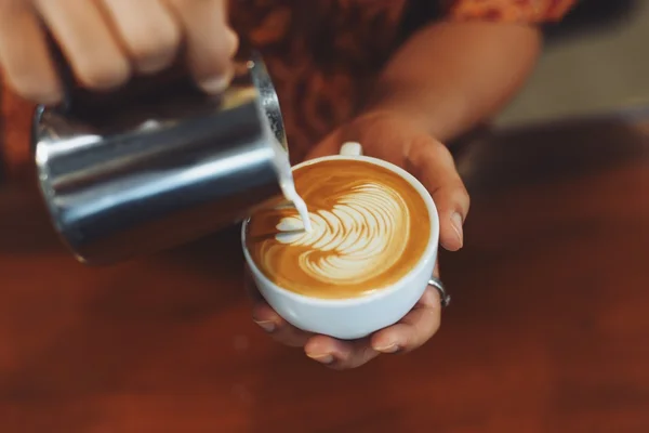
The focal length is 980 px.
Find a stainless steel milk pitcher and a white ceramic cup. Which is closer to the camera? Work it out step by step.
Stainless steel milk pitcher: pixel (160, 165), depth: about 42.9 cm
White ceramic cup: pixel (365, 305), depth: about 48.5 cm
Compare the depths: 42.9 < 48.5
Closer: stainless steel milk pitcher
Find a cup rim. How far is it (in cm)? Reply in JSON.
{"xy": [384, 289], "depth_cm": 48.6}
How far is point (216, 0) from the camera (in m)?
0.401
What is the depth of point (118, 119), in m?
0.432
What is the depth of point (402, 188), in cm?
54.2
